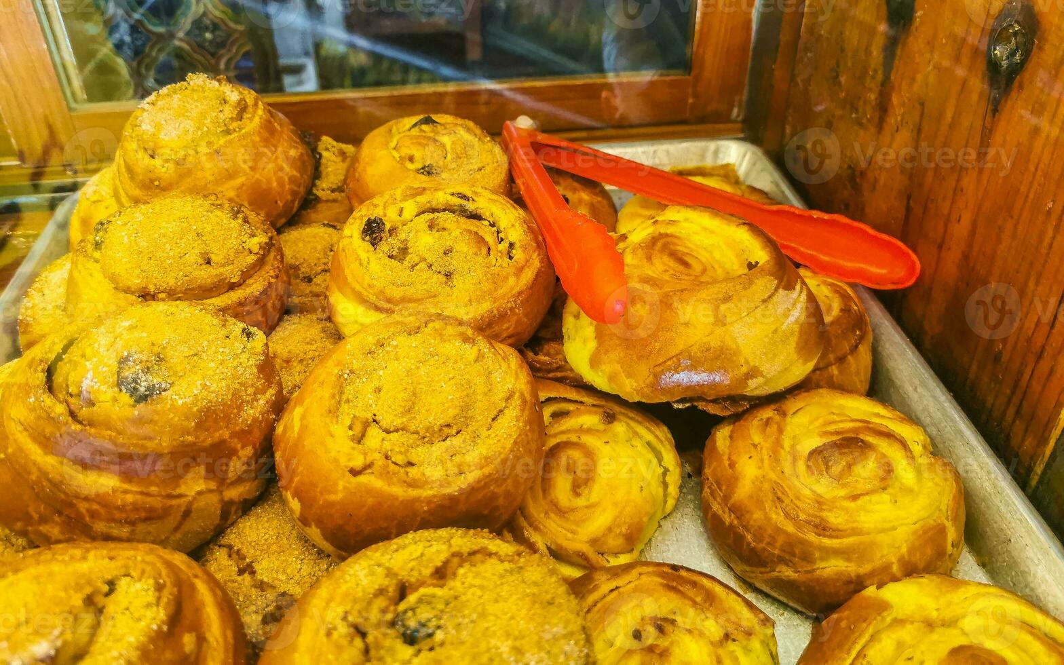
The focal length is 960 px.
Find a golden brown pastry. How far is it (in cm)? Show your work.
Position in the image: (435, 609)
Opposite edges: (286, 618), (576, 602)
Apparent span = sqrt((576 - 286)^2 + (618 - 602)^2) = 290 px
Real span ≈ 9.5 cm
Depth = focal length * real span / apparent span = 960 * 9.5 / 290 = 31.4 cm
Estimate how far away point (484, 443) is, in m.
0.367
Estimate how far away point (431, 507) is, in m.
0.358
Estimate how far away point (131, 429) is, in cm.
36.0
